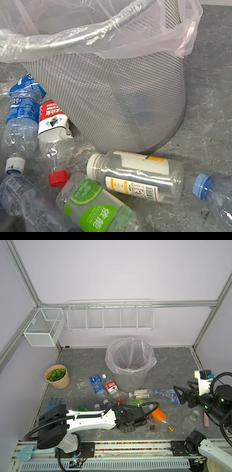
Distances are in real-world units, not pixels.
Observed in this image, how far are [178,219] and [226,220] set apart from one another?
0.078 meters

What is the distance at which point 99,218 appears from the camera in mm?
401

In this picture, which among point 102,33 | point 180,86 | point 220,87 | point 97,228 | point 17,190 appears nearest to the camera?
point 102,33

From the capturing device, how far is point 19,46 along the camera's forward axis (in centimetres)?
27.2

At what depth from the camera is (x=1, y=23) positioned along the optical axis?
36.6 centimetres

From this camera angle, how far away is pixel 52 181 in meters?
0.491

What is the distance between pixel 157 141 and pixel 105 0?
0.254m

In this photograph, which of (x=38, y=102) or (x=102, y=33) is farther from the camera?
(x=38, y=102)

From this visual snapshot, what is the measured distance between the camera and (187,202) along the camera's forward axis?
1.407 ft

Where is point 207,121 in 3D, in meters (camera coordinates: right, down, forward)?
(0.166, 0.008, 0.485)

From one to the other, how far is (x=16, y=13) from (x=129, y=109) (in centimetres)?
21.1

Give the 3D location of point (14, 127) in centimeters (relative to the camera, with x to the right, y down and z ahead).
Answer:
(-19.0, 1.6, 54.8)

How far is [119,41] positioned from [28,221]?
309mm

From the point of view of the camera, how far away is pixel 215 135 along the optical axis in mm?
466

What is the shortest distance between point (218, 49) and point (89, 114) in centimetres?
33.3

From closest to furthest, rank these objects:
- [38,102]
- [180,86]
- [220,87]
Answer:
[180,86] → [220,87] → [38,102]

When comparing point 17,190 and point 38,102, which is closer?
point 17,190

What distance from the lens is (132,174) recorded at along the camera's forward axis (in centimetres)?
42.1

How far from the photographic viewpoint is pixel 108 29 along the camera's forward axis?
0.256 metres

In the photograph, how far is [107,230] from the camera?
0.392 m

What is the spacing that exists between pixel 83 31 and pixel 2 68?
57.0 centimetres

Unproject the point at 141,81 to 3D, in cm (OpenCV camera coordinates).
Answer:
(3.4, -4.3, 34.5)

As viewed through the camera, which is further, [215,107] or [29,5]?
[215,107]
